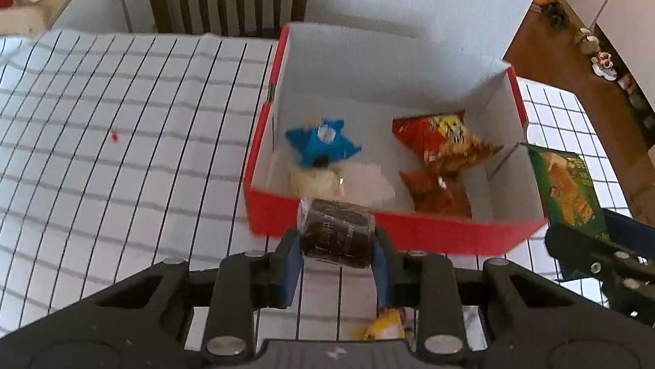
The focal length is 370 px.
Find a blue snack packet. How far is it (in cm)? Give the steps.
Location: (321, 145)
Edges: (318, 125), (330, 163)
Span in pixels = sqrt((330 - 318)**2 + (163 - 125)**2) = 40 px
Physical span ~ 4.3 cm
Distance from the camera = focal length * physical span / span in pixels = 370 * 4.3 / 40 = 39.8 cm
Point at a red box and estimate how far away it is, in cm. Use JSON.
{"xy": [365, 78], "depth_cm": 45.4}
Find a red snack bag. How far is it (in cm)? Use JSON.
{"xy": [442, 140], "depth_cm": 39.7}
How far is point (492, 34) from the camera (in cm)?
129.0
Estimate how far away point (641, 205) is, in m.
0.495
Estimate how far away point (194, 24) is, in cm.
92.9
